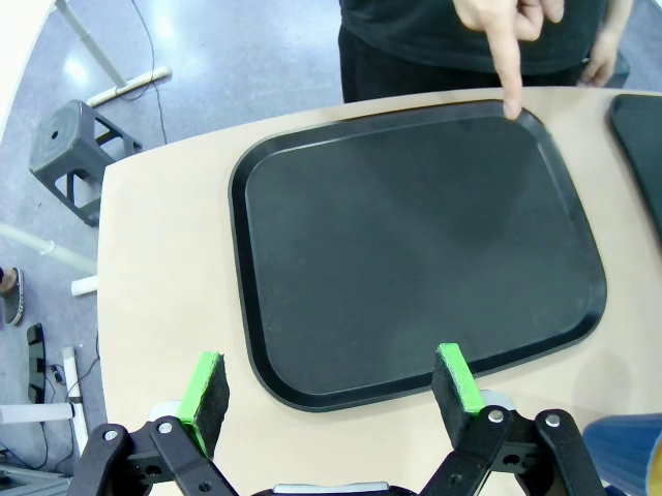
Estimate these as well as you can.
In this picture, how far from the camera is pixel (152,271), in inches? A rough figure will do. 14
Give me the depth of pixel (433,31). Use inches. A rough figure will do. 15
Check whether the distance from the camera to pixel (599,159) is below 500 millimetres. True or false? True.
